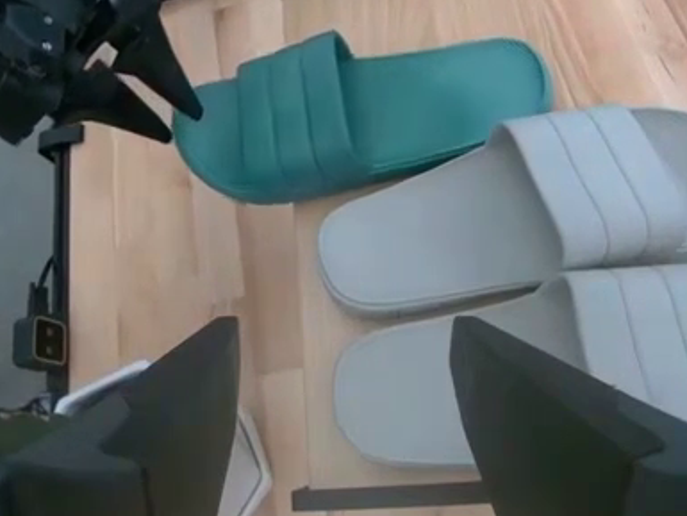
> Suppose the left side of the image were blacked out. Would the grey slide located at column 611, row 186 be hidden?
no
> Suppose the teal slide located at column 329, row 122 is pushed on its right side, camera view. Does it slide toward the grey slide located at column 611, row 186?
no
